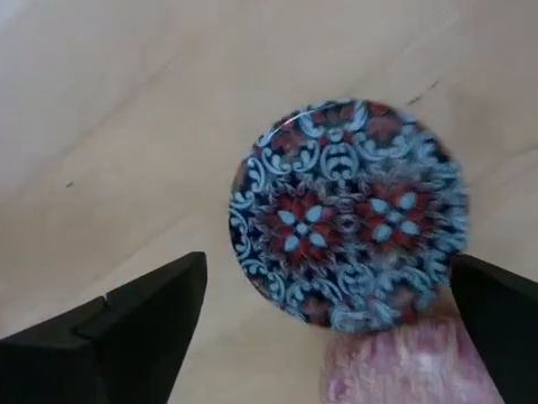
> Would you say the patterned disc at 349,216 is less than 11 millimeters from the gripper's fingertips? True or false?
false
